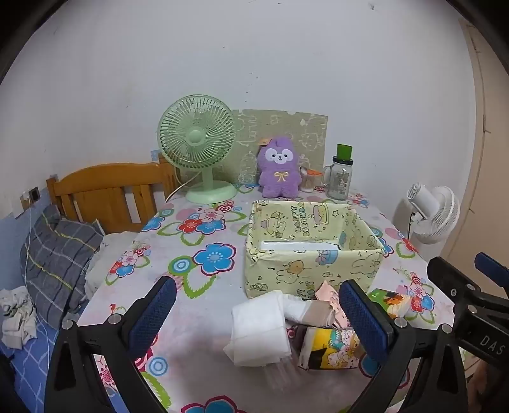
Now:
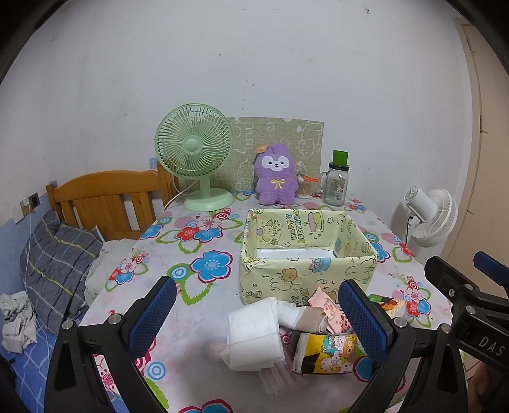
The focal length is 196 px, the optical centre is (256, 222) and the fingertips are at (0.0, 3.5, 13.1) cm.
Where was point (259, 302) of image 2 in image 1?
[264, 296]
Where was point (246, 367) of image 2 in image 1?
[251, 362]
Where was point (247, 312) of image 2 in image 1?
[251, 306]
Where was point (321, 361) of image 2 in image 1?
[328, 355]
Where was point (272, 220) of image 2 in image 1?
[277, 212]
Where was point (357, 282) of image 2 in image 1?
[360, 278]
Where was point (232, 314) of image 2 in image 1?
[236, 308]
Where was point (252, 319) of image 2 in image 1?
[257, 313]
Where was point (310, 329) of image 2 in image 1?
[317, 323]
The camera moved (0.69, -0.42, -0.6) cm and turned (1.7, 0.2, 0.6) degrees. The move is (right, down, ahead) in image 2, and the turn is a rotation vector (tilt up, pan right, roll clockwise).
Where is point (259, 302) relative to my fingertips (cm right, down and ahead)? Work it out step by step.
Same point in image 1: (264, 296)
Lens distortion: small
Without the rotation = (264, 296) rotated by (-1.7, -0.2, -0.6) degrees = (264, 303)
Disparity in x = 264 - 259 = 5 px, too small to triangulate
Depth ≈ 23.7 cm
Right of the camera ≈ 0.4 cm
Down from the camera ≈ 10.3 cm
Offset = (right, down, depth) - fingertips = (0.4, 10.3, 23.7) - (0.0, 3.5, 13.1) = (0.4, 6.8, 10.6) cm
Would closing now pinch that exact spot? no
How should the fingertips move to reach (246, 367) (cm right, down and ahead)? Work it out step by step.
Same point in image 1: (251, 362)
Lens distortion: too large to triangulate
Depth ≈ 17.7 cm
Right of the camera ≈ -1.1 cm
Down from the camera ≈ 16.4 cm
Offset = (right, down, depth) - fingertips = (-1.1, 16.4, 17.7) - (0.0, 3.5, 13.1) = (-1.1, 12.9, 4.6) cm
Would closing now pinch that exact spot? no
